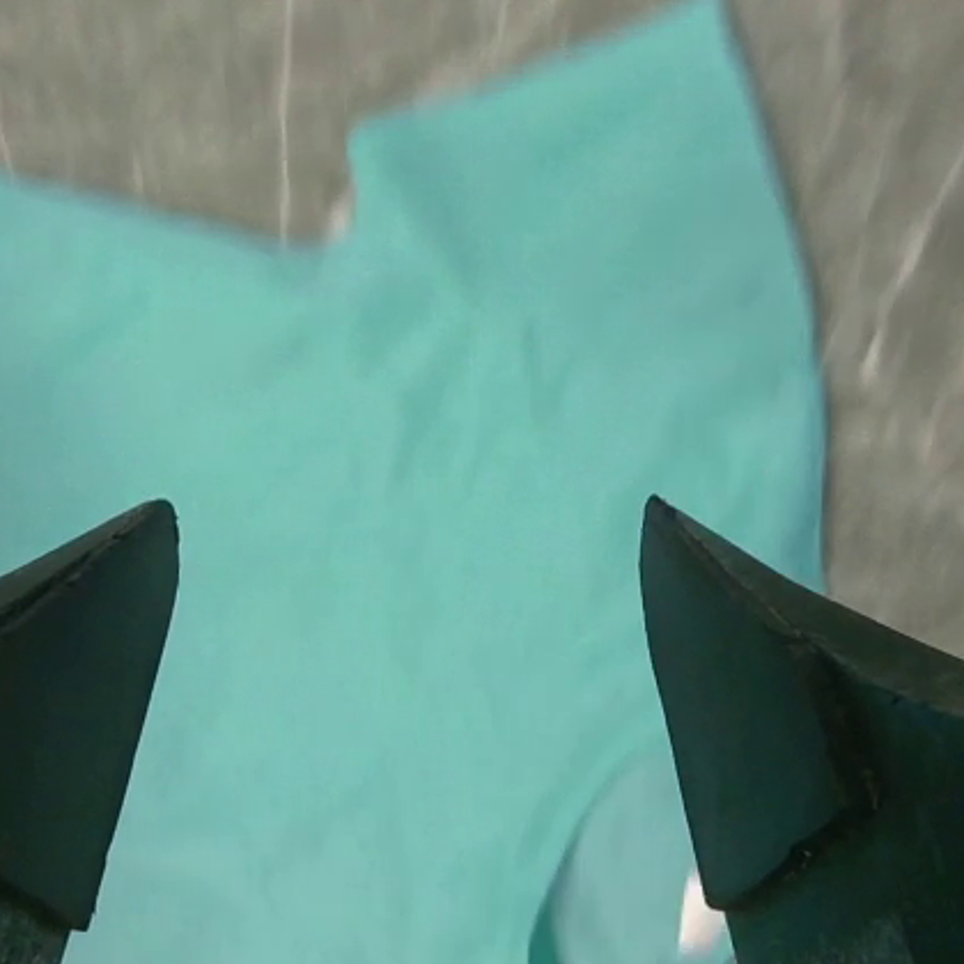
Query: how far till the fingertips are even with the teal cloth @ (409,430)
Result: 5.9 in.
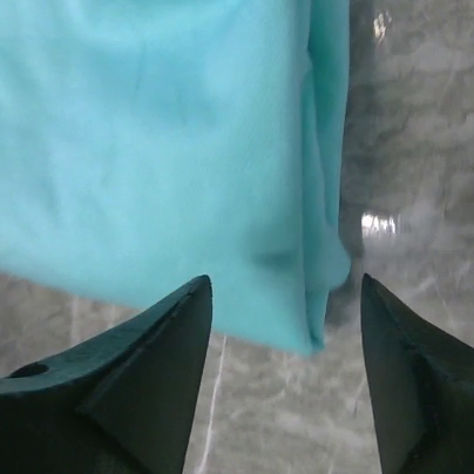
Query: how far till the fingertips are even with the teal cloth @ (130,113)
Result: 2.4 in.
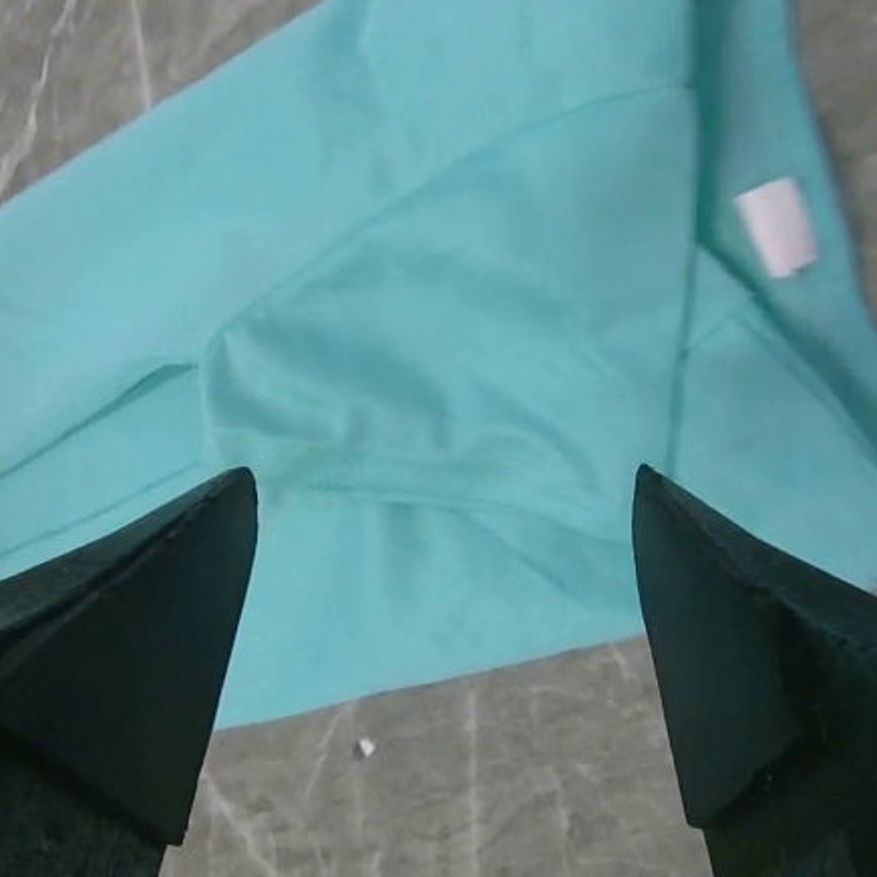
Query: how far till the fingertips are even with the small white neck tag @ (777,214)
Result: 4.0 in.
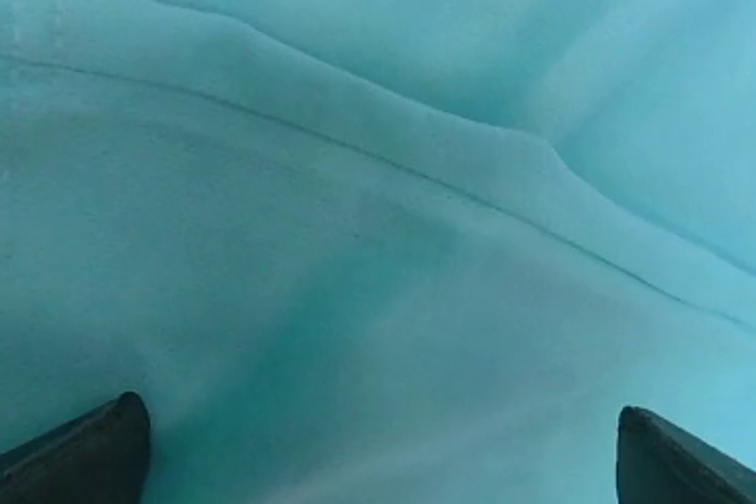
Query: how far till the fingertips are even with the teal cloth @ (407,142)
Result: 1.6 in.
